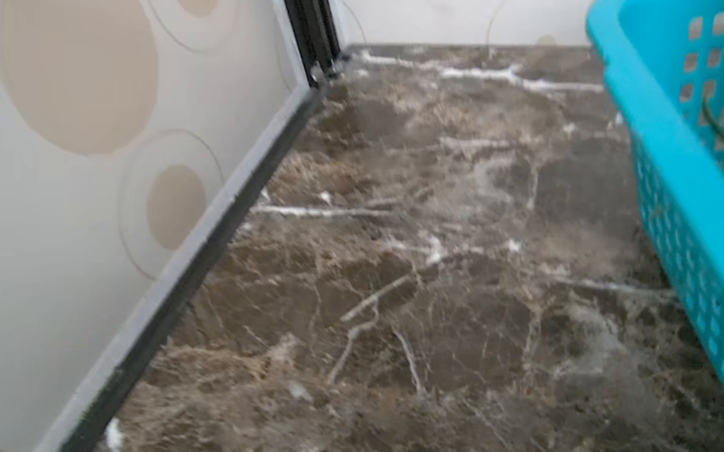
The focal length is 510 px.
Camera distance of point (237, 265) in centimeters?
30.8 centimeters
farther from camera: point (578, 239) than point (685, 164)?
yes
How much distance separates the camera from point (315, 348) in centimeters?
25.7 centimeters
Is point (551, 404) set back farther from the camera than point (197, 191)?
no
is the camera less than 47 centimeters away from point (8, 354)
yes
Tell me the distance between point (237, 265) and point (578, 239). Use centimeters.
19.3 centimeters
